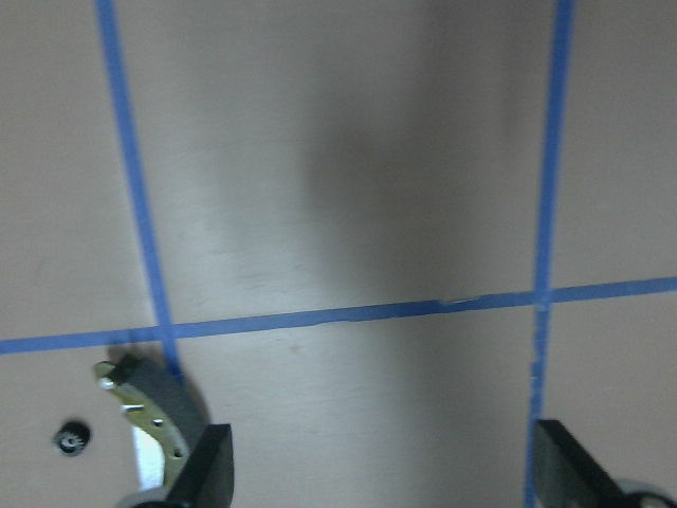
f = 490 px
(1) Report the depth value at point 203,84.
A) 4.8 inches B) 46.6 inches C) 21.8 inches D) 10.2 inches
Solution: D
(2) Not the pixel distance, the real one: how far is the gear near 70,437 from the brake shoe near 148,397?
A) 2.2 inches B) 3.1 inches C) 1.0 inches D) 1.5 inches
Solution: B
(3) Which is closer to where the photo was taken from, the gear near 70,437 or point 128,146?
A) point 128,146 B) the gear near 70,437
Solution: A
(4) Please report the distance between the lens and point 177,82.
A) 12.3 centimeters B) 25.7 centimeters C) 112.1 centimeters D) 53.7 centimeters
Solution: B
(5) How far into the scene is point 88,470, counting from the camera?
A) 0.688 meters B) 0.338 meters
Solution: B
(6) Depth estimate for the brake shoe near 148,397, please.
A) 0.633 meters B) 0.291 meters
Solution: B
